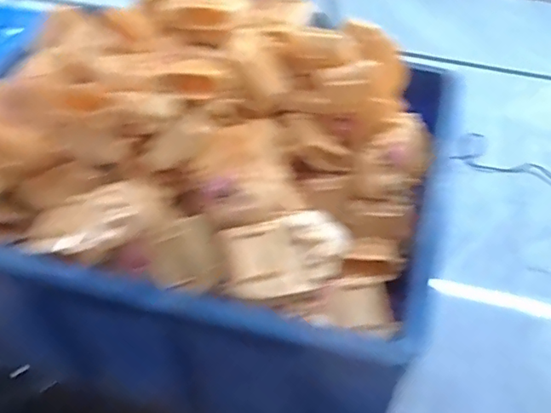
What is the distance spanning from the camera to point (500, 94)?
39.49 inches

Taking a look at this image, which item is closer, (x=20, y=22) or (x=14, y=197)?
(x=14, y=197)

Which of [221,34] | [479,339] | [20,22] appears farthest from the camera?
[20,22]

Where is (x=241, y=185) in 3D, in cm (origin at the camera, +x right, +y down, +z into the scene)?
(-2.8, -1.8, 44.6)

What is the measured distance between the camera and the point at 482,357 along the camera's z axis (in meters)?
0.626

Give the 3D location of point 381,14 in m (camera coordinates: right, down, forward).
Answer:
(0.246, -0.444, 1.194)

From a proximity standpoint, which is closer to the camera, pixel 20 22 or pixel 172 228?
pixel 172 228

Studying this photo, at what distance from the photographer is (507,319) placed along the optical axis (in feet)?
2.156

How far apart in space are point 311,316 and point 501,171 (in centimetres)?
54.8

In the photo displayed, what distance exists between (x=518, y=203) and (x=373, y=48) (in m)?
0.357

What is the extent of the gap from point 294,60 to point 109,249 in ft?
0.861

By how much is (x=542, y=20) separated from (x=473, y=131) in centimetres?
51.1

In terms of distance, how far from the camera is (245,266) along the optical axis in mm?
433

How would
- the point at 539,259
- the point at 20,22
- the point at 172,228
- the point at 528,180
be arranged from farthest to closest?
the point at 20,22
the point at 528,180
the point at 539,259
the point at 172,228

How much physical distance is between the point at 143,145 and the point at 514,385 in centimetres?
48.7

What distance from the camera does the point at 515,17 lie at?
47.90 inches

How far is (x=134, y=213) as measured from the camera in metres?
0.440

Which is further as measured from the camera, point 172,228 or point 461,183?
point 461,183

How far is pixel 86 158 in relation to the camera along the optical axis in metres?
0.497

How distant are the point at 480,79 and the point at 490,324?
1.912ft

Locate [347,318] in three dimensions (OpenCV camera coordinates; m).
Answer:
(0.060, 0.094, 0.448)

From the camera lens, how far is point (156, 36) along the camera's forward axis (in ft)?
1.836

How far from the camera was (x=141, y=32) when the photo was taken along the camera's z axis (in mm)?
558
